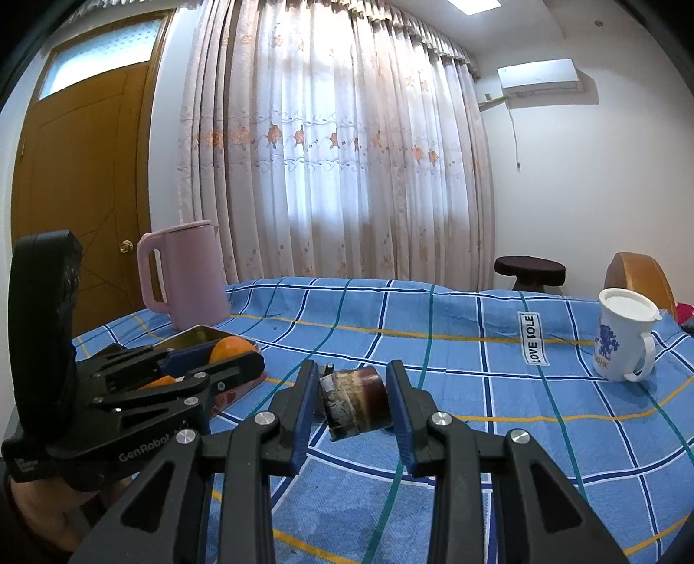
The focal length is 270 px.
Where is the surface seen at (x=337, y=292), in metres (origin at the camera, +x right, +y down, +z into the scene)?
(-0.023, -0.012, 0.476)

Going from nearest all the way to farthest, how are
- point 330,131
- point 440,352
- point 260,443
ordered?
1. point 260,443
2. point 440,352
3. point 330,131

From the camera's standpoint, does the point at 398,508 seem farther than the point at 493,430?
No

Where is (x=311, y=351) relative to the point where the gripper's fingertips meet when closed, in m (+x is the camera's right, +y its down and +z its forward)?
(-0.057, 0.038, 0.245)

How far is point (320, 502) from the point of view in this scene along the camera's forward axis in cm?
14.8

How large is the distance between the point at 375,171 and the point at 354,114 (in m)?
0.36

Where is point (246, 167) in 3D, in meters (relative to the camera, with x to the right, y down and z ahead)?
(-0.452, -0.571, 0.996)

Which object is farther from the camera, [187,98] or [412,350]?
[187,98]

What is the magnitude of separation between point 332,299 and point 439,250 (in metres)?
1.56

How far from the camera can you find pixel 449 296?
390mm

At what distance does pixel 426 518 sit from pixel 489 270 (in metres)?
2.48

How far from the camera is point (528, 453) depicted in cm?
5.4

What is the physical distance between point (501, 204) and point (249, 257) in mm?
2204

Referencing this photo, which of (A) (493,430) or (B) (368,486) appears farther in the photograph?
(A) (493,430)

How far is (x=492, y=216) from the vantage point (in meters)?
2.10

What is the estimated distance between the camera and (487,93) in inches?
68.13

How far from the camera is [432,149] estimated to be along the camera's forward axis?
160.9 cm

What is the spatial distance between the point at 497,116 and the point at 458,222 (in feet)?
4.15

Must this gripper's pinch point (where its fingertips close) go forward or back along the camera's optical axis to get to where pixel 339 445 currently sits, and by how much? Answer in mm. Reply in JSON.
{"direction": "forward", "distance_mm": 74}

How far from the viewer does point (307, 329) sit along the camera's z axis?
0.44 metres

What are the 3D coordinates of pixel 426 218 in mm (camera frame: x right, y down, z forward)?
(514, -543, 1683)

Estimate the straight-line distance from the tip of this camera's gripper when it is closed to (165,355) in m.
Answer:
0.13

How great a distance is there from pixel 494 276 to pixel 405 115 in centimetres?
161.6

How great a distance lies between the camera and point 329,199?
129.7cm

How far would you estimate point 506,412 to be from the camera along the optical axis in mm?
208

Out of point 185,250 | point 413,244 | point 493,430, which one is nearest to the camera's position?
point 493,430

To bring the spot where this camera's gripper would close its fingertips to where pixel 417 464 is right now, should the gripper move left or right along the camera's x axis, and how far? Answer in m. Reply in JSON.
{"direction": "right", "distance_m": 0.018}
